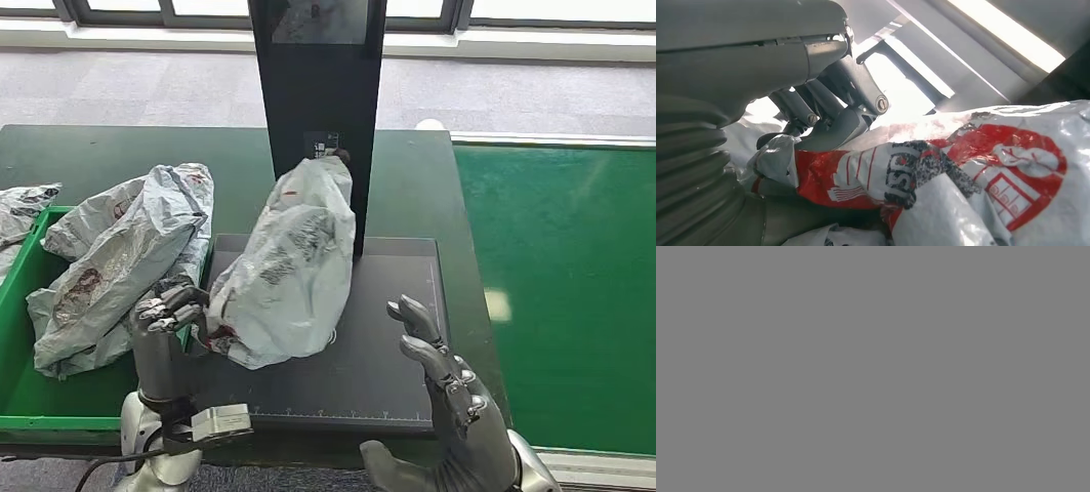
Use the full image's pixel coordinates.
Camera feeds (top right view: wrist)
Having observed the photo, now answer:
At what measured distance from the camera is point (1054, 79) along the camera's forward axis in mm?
353

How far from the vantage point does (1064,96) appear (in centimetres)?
34.2

